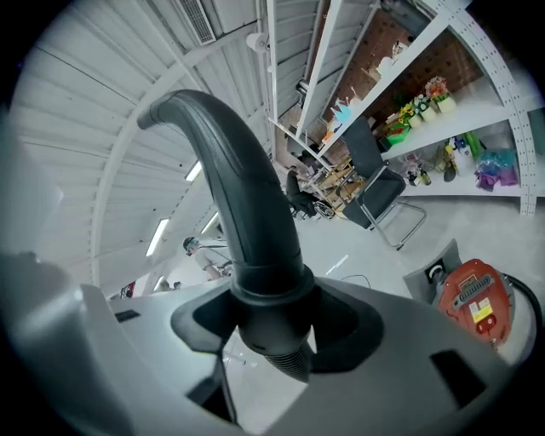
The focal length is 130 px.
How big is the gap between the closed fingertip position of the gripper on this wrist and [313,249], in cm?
227.6

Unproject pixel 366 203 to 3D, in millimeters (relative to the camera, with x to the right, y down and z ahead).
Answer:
(781, -87, 925)

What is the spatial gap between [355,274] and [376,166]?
3.217ft

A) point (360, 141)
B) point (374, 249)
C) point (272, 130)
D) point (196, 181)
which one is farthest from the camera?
point (272, 130)

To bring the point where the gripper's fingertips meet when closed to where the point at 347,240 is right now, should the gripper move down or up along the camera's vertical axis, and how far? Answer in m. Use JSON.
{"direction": "down", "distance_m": 0.294}

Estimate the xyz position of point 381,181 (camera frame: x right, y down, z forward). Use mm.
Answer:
(951, -283, 899)

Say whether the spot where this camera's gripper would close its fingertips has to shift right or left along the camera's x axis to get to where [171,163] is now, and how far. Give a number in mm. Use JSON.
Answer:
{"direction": "left", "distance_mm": 1882}

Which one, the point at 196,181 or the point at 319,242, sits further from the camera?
the point at 196,181

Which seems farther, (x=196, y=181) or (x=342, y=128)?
(x=196, y=181)

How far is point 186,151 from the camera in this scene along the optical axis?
206.1 centimetres

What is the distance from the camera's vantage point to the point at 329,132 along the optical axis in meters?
1.40

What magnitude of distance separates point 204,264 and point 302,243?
2122mm

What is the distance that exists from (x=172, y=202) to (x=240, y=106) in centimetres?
277.0

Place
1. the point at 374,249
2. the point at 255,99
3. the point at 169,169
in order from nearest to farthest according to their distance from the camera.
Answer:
1. the point at 374,249
2. the point at 169,169
3. the point at 255,99

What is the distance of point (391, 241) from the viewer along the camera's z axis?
94.0cm

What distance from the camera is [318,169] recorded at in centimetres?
313.4

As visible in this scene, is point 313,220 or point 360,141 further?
point 313,220

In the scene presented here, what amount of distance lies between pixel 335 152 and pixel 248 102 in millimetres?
2195

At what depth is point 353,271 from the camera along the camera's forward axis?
1099 mm

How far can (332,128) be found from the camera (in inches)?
52.96

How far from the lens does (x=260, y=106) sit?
266.8 cm

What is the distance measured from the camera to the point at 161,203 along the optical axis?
2433 mm

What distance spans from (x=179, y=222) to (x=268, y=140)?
170.85 inches

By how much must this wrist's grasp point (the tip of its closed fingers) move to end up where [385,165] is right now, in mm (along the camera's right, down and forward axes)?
(767, -381, 563)

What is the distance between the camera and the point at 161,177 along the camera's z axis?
196.9cm

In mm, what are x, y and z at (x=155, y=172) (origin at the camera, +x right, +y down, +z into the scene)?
(-2082, -751, 1769)

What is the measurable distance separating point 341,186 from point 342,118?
68.0cm
